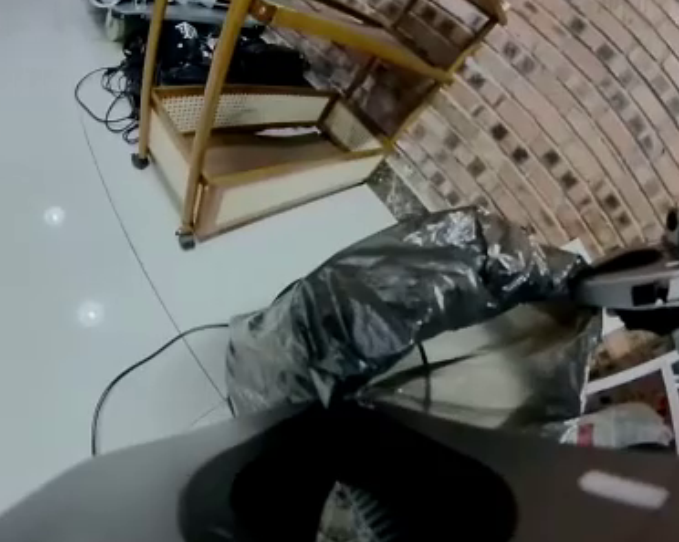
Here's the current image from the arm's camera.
From where the picture was taken, point (285, 254) is about 25.5 inches away.
Point (300, 199) sits 27.4 inches from the camera.
Seen from the camera, point (143, 413) lies at a depth of 13.8 inches.
Looking at point (451, 126) and point (486, 86), the camera sits closer to point (486, 86).
The depth of point (272, 95) is 26.6 inches.
A straight line from point (285, 254) to point (143, 413) would be 17.2 inches long.
